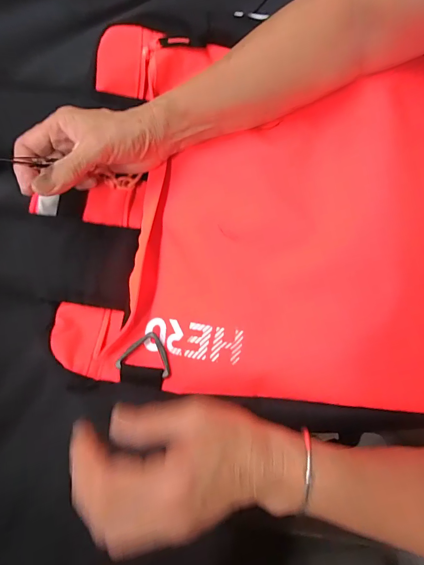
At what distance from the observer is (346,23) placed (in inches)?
9.94

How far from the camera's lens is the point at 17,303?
360mm

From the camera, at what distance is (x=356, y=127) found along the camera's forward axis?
0.308m

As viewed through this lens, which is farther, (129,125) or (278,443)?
(129,125)

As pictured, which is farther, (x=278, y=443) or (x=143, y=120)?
(x=143, y=120)

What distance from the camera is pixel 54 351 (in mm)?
316

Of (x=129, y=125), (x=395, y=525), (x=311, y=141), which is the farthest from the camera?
(x=311, y=141)

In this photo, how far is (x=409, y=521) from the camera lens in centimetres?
23.5

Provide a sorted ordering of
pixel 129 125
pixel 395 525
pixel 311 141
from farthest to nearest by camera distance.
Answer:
pixel 311 141
pixel 129 125
pixel 395 525

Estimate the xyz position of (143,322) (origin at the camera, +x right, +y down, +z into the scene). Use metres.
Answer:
(-0.066, 0.037, 0.346)

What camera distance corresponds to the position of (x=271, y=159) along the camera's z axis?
0.327 metres

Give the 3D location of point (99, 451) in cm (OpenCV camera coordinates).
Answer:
(-6.9, 10.5, 23.5)

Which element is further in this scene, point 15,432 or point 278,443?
point 15,432

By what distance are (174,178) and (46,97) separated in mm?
146

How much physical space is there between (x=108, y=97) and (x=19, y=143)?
0.327 ft

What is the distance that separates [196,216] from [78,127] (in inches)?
5.03

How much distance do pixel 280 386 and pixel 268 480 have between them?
0.081 m

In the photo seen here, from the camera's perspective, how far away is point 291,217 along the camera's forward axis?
1.065 feet

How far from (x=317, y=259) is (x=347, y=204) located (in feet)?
0.203

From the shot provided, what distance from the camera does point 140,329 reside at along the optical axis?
34.5 cm

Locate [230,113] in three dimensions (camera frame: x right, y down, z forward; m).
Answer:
(0.019, -0.164, 0.307)

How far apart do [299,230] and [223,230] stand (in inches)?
3.00

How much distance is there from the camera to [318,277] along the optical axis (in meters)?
0.318
